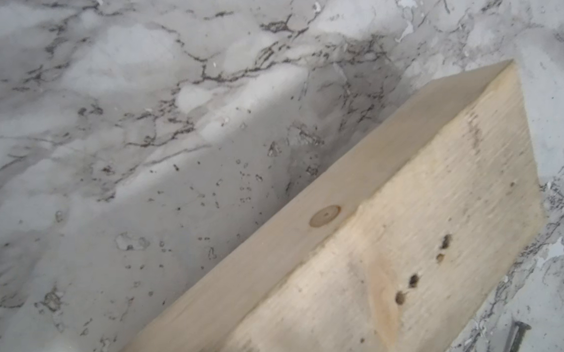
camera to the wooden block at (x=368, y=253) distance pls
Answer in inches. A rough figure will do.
approximately 4 in
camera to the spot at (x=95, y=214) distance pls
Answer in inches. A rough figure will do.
approximately 4 in
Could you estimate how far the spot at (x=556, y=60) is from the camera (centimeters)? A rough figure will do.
approximately 21 cm
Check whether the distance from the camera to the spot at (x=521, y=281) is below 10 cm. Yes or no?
no
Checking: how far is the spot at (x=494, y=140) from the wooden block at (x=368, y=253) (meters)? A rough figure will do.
approximately 0.07 m
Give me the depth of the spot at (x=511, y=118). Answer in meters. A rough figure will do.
approximately 0.13 m
